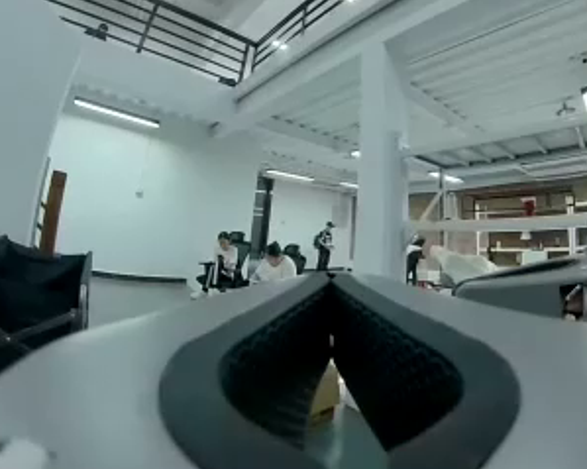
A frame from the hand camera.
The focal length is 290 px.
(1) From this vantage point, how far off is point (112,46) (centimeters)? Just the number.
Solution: 267.7
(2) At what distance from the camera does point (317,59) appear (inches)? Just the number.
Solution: 86.9
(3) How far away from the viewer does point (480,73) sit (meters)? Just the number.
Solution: 2.188
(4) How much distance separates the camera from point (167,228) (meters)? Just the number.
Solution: 4.466
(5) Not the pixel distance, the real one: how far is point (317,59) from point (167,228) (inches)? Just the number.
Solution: 133.1
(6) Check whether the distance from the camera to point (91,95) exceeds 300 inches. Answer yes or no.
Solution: No
